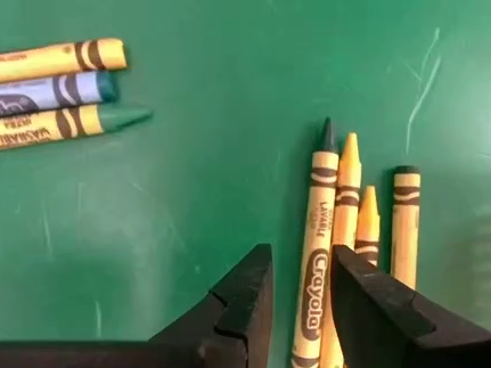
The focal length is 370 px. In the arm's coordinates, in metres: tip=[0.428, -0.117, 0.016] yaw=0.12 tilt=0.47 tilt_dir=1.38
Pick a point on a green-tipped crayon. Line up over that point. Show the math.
Green-tipped crayon: pixel (317, 279)
Where the gripper would land: (299, 263)
Offset right in the picture: about 0.004 m
Offset up in the picture: about -0.006 m
Picture right, in the arm's axes = (cos(yaw), sin(yaw)) = (cos(0.12), sin(0.12)) = (0.993, 0.120)
Picture up, in the arm's axes = (-sin(yaw), cos(yaw)) = (-0.120, 0.993)
Move = offset right * picture right + offset up * picture up = 0.004 * (0.993, 0.120) + (-0.006) * (-0.120, 0.993) = (0.005, -0.005) m
Target = tip + move = (0.428, -0.117) + (0.005, -0.005) = (0.433, -0.122) m
Length of the move = sqrt(0.005^2 + (-0.005)^2) = 0.007 m
Lined up already (within 0.02 m)? 0.007 < 0.02, so yes
